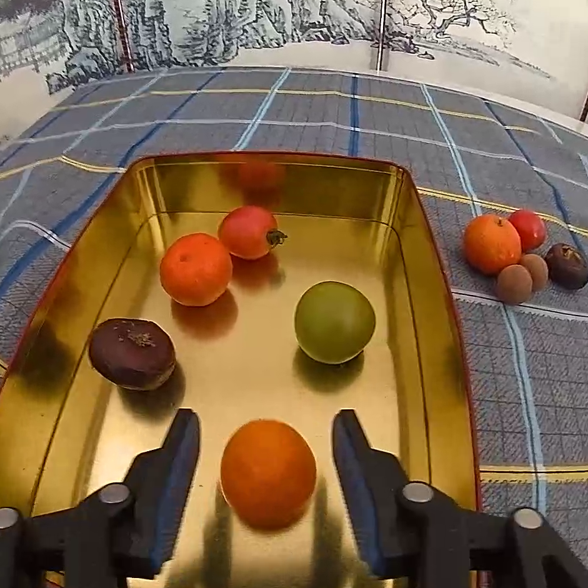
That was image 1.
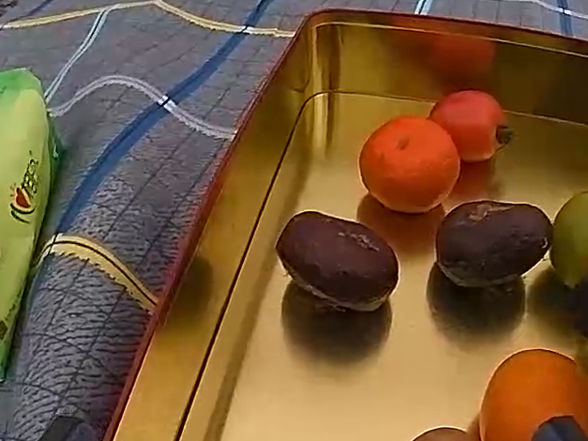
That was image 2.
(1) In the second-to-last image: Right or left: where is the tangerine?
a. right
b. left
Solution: b.
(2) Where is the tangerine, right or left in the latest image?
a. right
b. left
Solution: a.
